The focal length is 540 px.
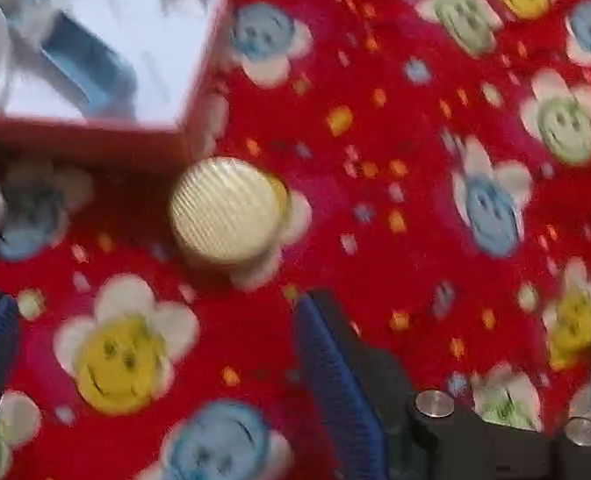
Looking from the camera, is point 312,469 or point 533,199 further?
point 533,199

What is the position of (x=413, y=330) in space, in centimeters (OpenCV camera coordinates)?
(3.2, 2.5, 14.4)

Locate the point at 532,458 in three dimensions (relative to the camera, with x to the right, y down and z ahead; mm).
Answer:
(41, 37, 79)

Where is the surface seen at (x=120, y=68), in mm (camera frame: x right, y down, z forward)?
(-56, -56, 165)

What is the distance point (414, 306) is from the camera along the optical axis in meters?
0.14

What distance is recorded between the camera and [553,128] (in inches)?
7.13

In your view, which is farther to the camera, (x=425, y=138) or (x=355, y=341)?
(x=425, y=138)

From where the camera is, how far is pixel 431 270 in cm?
14.8

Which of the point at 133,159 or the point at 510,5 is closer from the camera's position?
the point at 133,159

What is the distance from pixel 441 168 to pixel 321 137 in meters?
0.04

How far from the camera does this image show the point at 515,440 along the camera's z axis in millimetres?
83

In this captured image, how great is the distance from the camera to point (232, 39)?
190 millimetres

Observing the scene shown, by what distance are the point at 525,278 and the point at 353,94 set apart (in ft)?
0.27

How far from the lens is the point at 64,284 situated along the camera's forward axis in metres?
0.15

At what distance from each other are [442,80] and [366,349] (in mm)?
107

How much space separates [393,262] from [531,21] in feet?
0.43

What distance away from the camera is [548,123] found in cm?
18.2

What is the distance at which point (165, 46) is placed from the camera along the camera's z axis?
183mm

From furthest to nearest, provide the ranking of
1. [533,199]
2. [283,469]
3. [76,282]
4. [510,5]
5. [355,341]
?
1. [510,5]
2. [533,199]
3. [76,282]
4. [283,469]
5. [355,341]

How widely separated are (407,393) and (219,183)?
8.9 centimetres

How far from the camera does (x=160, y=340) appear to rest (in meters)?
0.15

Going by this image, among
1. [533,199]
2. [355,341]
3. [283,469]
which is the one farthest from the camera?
[533,199]

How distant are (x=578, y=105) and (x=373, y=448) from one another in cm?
16.3
